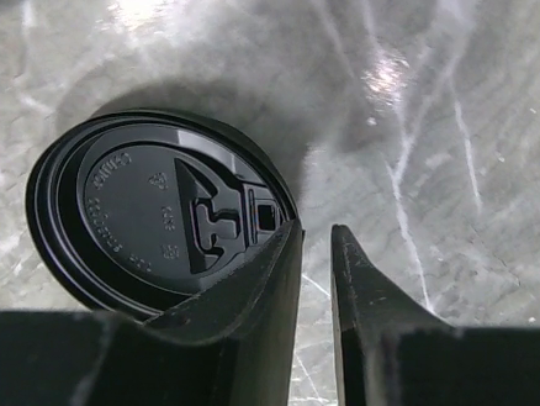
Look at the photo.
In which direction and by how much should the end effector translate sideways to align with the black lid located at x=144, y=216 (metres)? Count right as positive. -0.061
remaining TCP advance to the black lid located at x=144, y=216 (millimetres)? 15
